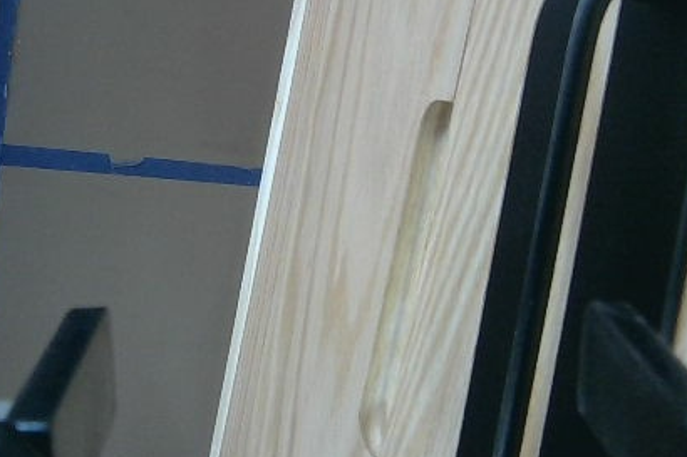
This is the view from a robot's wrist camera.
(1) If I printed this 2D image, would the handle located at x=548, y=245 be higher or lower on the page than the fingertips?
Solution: Higher
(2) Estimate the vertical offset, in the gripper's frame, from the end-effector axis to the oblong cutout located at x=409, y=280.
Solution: Down 2.6 centimeters
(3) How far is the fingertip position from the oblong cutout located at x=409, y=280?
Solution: 10.1 centimeters
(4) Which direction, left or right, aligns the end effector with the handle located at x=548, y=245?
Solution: Right
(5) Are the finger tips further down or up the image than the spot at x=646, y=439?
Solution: Up
